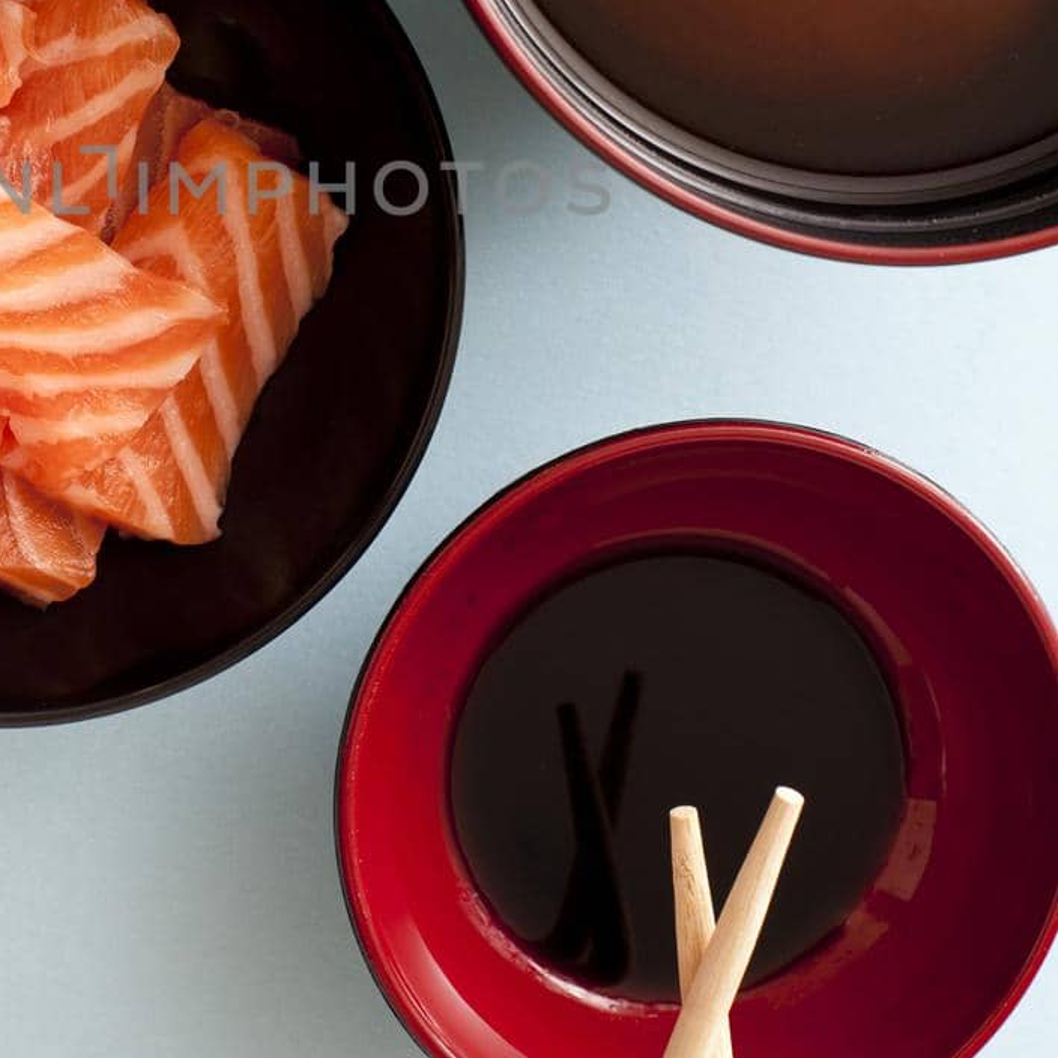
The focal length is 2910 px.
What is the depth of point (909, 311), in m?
0.379
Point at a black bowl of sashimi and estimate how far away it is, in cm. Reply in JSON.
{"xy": [235, 59], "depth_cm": 36.1}
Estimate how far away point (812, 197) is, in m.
0.334
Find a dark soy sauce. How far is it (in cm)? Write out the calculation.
Pixel: (662, 744)
Opposite edges: (460, 845), (878, 672)
Apparent span = √((878 - 460)² + (845 - 672)²) = 452 px
Real span ≈ 5.7 cm
Distance = focal length · real span / apparent span = 2910 · 5.7 / 452 = 36.7 cm
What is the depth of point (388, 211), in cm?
35.5
